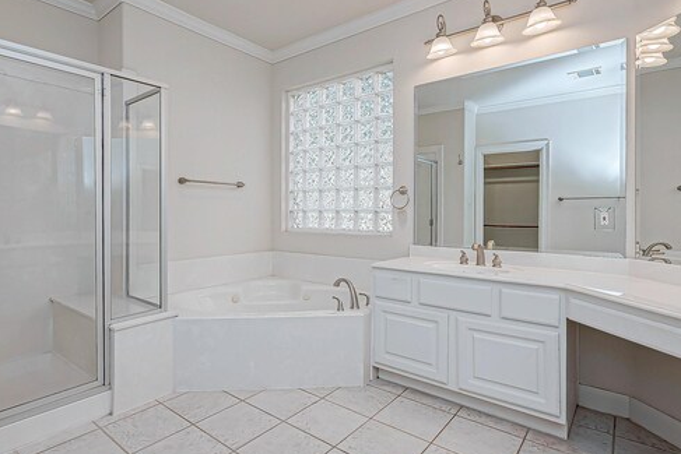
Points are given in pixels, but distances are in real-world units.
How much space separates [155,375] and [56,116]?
159 cm

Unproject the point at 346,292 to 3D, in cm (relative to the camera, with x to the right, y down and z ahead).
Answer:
(4, 52, 306)

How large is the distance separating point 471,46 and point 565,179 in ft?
3.45

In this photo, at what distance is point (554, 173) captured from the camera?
2224 millimetres

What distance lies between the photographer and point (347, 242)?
10.5 ft

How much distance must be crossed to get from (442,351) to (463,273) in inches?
18.2

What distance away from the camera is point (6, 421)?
5.77ft

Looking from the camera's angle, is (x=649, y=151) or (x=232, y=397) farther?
(x=232, y=397)

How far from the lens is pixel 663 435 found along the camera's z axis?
191 cm

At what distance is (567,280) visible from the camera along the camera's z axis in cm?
191

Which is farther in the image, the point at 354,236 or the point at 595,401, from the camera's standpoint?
the point at 354,236

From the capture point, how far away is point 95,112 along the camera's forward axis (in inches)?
83.0

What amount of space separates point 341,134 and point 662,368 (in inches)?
101

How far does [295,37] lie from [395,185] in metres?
1.63

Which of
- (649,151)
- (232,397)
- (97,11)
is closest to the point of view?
(649,151)

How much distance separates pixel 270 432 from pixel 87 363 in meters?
1.11

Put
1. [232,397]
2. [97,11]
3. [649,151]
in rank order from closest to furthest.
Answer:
[649,151]
[232,397]
[97,11]

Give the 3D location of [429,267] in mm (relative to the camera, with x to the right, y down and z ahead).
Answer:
(537, 240, 2292)

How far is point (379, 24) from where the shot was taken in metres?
2.89

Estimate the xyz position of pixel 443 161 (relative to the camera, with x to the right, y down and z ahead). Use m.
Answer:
(0.72, -0.46, 2.64)

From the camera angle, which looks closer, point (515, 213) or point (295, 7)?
point (515, 213)

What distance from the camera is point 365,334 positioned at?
8.11 feet

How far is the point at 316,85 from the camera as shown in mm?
3387
